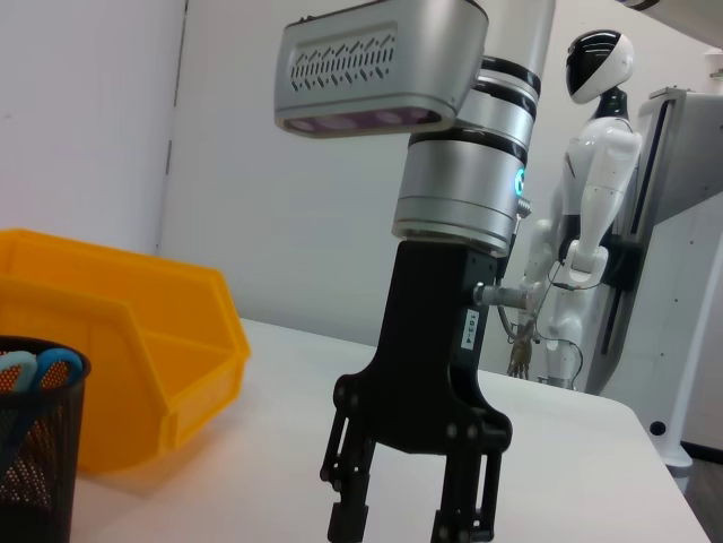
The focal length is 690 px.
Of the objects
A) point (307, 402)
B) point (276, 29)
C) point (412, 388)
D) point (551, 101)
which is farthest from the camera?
point (551, 101)

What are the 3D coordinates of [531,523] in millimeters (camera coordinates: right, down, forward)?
(123, 173, 481)

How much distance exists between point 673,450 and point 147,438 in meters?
1.884

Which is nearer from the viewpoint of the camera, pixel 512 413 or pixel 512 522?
pixel 512 522

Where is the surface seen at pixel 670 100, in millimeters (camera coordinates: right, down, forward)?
(853, -469, 1874)

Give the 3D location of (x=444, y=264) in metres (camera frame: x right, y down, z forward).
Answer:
(0.039, -0.004, 0.294)

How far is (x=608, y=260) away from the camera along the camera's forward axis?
6.325ft

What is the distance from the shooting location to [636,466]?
60.9 centimetres

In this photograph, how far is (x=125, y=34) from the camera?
736 millimetres

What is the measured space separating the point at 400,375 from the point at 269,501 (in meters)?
0.201

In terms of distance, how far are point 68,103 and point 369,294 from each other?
40.6cm

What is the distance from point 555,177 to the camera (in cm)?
247.7

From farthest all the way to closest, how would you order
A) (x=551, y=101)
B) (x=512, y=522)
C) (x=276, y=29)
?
(x=551, y=101), (x=276, y=29), (x=512, y=522)

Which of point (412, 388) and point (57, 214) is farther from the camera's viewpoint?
point (57, 214)

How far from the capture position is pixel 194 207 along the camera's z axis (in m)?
0.898

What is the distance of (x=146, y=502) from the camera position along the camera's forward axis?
426 millimetres

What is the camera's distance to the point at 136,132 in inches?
31.43

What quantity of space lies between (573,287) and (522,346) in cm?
58.1

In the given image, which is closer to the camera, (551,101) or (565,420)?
(565,420)

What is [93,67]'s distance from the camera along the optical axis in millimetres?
687

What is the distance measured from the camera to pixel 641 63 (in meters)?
2.380

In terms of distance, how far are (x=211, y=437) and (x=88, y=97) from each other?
14.73 inches

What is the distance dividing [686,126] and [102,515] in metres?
1.856
